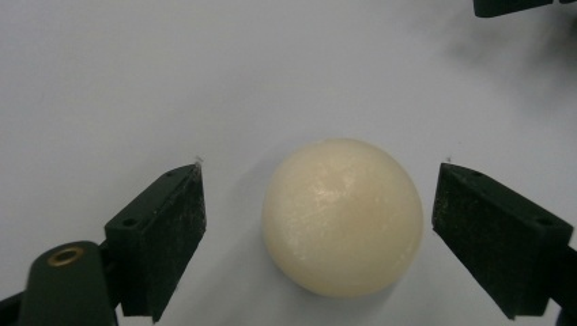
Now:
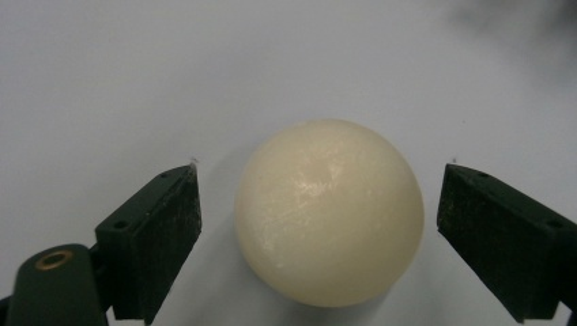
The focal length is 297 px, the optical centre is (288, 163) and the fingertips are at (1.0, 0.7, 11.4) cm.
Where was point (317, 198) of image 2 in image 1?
[334, 203]
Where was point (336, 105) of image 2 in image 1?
[346, 126]
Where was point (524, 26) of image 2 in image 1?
[514, 60]
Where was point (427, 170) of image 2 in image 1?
[426, 183]
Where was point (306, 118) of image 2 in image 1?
[320, 137]
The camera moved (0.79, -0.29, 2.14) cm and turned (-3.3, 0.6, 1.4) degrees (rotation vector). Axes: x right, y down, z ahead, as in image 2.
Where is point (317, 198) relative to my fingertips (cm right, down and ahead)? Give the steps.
In image 1: (334, 203)
Lens distortion: small
With the camera's turn undone = (334, 203) rotated by (3.3, -0.6, -1.4) degrees = (331, 185)
Shift in x = 331 − 317 = 14 px
Pixels from centre = 331 − 288 = 43 px
Depth = (focal length × move right − pixels from centre × move ahead) ÷ shift = (297 × 0.79 − 43 × 2.14) ÷ 14 = (234.63 − 92.02) ÷ 14 = 142.61 ÷ 14 = 10.2 cm
Right of the camera = (x − centre x) × depth ÷ focal length = (317 − 288) × 10.2 ÷ 297 = 1.0 cm
Down from the camera = (y − centre y) × depth ÷ focal length = (198 − 163) × 10.2 ÷ 297 = 1.2 cm
Offset = (right, down, depth) − fingertips = (1.0, 1.2, 10.2) − (1.0, 0.7, 11.4) = (0.0, 0.5, -1.2) cm
If I closed now, would that point be between the fingertips? yes
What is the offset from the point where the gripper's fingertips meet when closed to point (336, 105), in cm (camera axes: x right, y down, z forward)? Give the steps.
In image 1: (346, 126)
Lens distortion: small
With the camera's turn undone = (346, 126) rotated by (3.3, -0.6, -1.4) degrees = (342, 107)
Shift in x = 342 − 336 = 6 px, too small to triangulate
Depth by eye ≈ 15.9 cm
Right of the camera = (x − centre x) × depth ÷ focal length = (336 − 288) × 15.9 ÷ 297 = 2.6 cm
Down from the camera = (y − centre y) × depth ÷ focal length = (105 − 163) × 15.9 ÷ 297 = -3.1 cm
Offset = (right, down, depth) − fingertips = (2.6, -3.1, 15.9) − (1.0, 0.7, 11.4) = (1.6, -3.8, 4.5) cm
If I closed now, would that point be between the fingertips? no
